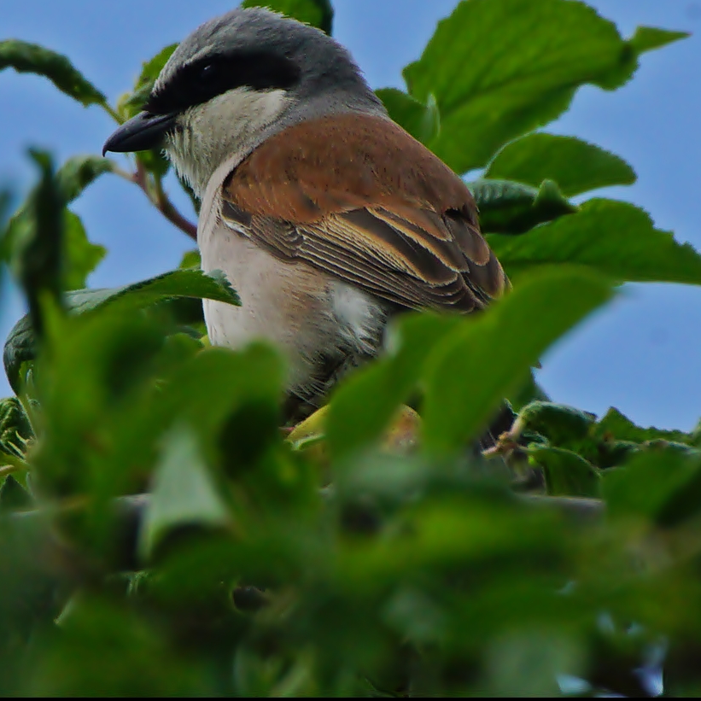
Nearer to camera: the sunlit leaf near 515,69, or the bird? Reply in plain English.

The sunlit leaf, it seems.

Is the surface at 414,262 further back in the scene than the surface at 235,37? Write 1 for yes and 0 for no.

0

Find the distance between the surface at 384,264 and the camera. Reply in plain English.

Depth: 51.3 centimetres.

What distance is the surface at 332,358 from the camera at? Reply in plain English.

Maybe 51.1 centimetres.

Checking: how far is the bird near 310,198 from the surface at 384,264? Reply in plain English.

About 4.0 centimetres.

